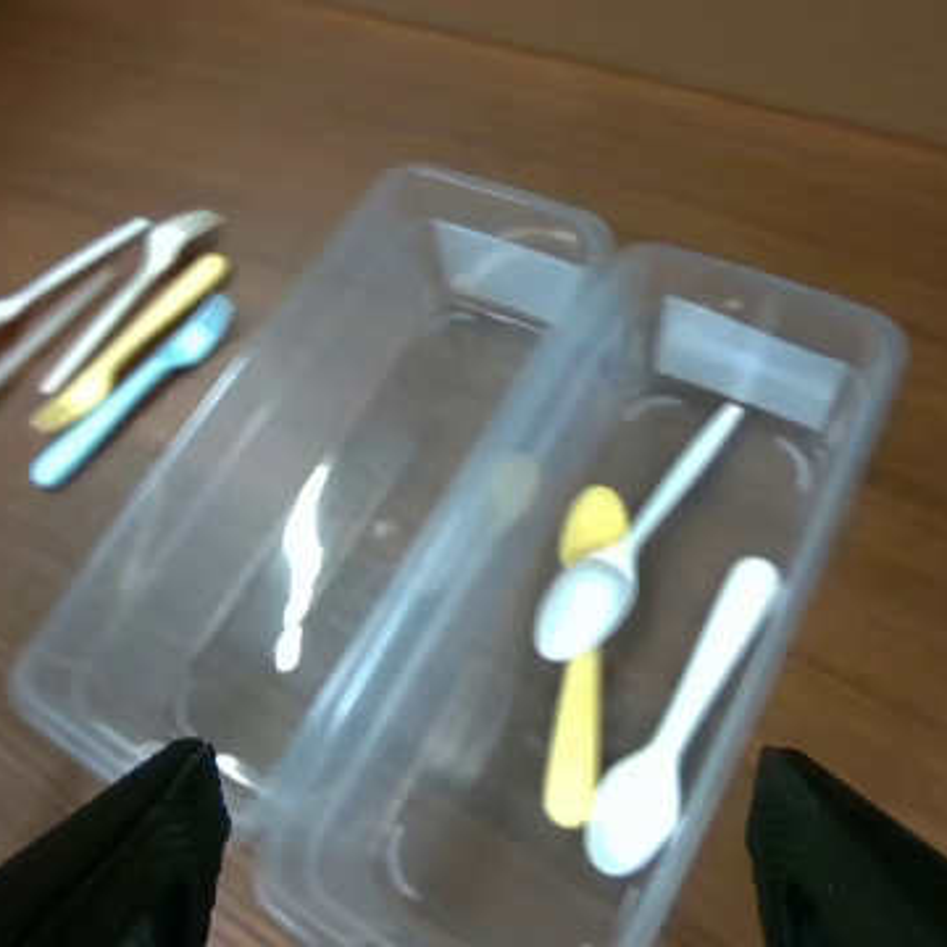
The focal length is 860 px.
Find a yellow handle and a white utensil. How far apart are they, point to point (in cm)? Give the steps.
Yellow handle: at (195, 280), depth ≈ 55.8 cm
White utensil: at (635, 811), depth ≈ 36.8 cm
Offset in the image plane ≈ 37.2 cm
Depth offset = 55.8 − 36.8 = 19.0 cm
Total distance = √(offset in the image plane² + depth offset²) = √(37.2² + 19.0²) = 41.8 cm
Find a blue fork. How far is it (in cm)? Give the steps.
Pixel: (185, 351)
Opposite edges: (37, 484), (231, 306)
Apparent span = √((231 − 37)² + (484 − 306)²) = 263 px
Real span ≈ 15.8 cm
Distance from the camera = focal length × real span / apparent span = 860 × 15.8 / 263 = 51.7 cm
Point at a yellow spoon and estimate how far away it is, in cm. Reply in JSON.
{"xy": [593, 524], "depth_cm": 42.3}
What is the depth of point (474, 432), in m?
0.475
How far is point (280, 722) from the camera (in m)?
0.419
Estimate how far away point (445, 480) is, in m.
0.466
